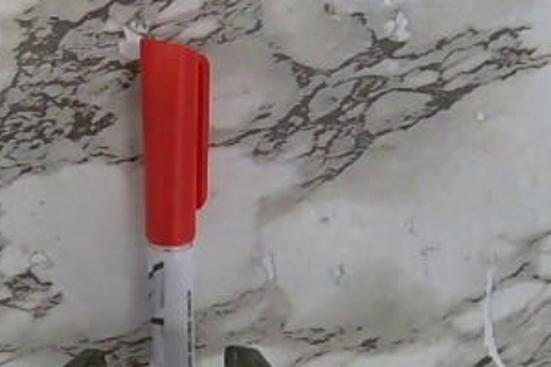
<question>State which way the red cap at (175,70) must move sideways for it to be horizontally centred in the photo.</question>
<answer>right</answer>
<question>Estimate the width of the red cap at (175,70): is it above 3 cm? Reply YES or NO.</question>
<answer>NO.</answer>
